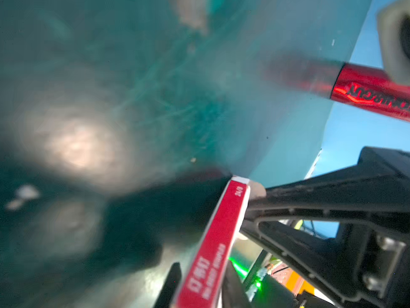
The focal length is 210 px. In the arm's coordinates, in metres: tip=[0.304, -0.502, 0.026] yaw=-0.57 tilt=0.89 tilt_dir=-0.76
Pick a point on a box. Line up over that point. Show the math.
Box: pixel (210, 244)
Going straight down, the gripper lands at: (179, 254)
Error right in the picture ≈ 0.000 m
Error up in the picture ≈ 0.024 m
Picture right, in the arm's axes = (cos(yaw), sin(yaw)) = (cos(-0.57), sin(-0.57)) = (0.842, -0.540)
Picture up, in the arm's axes = (-sin(yaw), cos(yaw)) = (0.540, 0.842)
Move = error right · picture right + error up · picture up = 0.000 · (0.842, -0.540) + 0.024 · (0.540, 0.842) = (0.013, 0.020) m
Goal = tip + move = (0.304, -0.502) + (0.013, 0.020) = (0.317, -0.482) m
Distance to move = √(0.013² + 0.020²) = 0.024 m
Lined up to begin with (within 0.02 m)? 0.024 ≥ 0.02, so no
